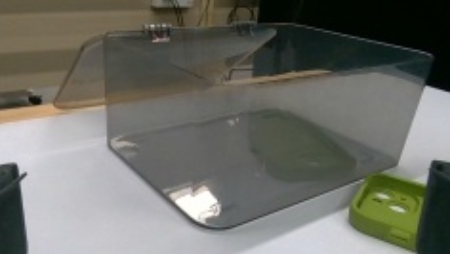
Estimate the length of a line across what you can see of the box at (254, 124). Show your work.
Actual size ≈ 25.7 cm
Edges: (106, 131), (413, 118)
Size in pixels = sqrt((413 - 106)^2 + (131 - 118)^2) = 307 px
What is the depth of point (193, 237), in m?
0.258
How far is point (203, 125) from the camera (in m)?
0.236
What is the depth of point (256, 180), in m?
0.261
